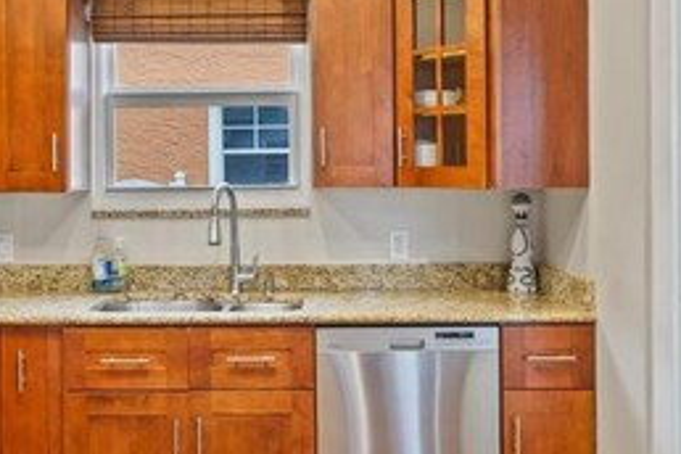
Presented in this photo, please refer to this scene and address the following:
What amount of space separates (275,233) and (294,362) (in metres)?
0.81

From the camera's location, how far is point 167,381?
2.94m

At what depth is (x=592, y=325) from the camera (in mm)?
2941

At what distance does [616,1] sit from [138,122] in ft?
6.47

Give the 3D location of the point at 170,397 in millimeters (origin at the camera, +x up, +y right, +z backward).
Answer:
(-590, -598, -2938)

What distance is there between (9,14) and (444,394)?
2161mm

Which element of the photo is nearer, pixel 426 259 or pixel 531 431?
pixel 531 431

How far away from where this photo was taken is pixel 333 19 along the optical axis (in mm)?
3261

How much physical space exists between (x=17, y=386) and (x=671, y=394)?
2102mm

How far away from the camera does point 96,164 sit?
358cm

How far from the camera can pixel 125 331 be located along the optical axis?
2.93 meters

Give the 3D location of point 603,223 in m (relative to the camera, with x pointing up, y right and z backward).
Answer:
(0.02, 0.87, -2.87)

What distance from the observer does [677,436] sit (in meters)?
2.41

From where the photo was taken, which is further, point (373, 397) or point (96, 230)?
point (96, 230)

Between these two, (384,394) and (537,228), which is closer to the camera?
(384,394)

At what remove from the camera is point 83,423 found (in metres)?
2.93

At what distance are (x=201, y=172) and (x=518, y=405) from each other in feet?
5.28

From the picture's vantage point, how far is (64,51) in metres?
3.21

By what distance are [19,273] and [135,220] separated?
1.78ft

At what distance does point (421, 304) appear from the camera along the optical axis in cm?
316

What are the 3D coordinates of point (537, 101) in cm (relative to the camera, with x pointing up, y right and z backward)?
(45, 69, -304)
